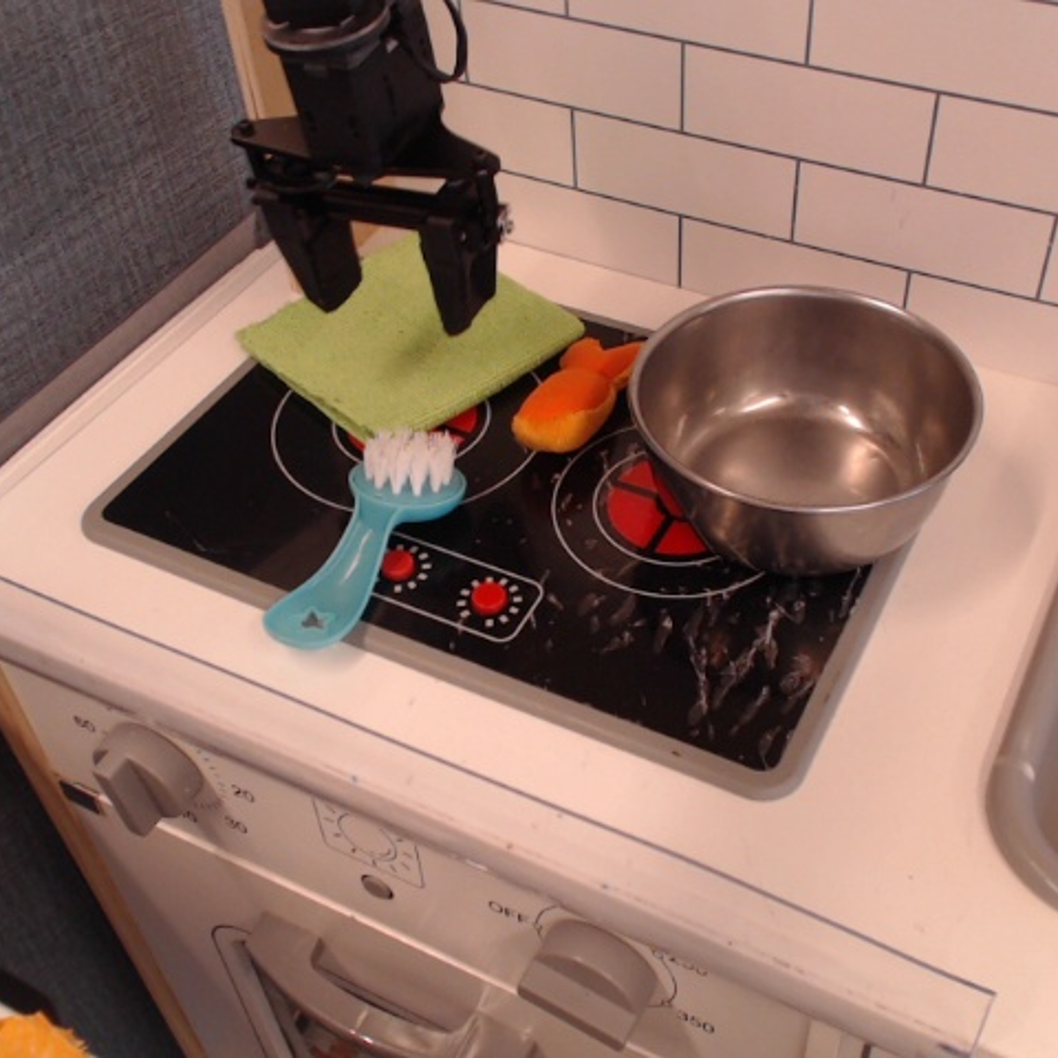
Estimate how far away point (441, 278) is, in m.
0.453
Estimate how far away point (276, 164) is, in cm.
46.4
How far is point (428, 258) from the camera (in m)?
0.449
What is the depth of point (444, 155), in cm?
43.6
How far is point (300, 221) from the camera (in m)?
0.471
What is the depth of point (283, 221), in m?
0.466
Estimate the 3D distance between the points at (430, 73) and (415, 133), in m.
0.021
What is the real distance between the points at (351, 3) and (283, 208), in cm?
8.4
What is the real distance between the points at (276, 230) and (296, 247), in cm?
0.9
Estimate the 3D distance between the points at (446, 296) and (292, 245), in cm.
6.2
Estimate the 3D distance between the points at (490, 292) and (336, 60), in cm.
9.9
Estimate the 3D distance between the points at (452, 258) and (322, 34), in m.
0.080
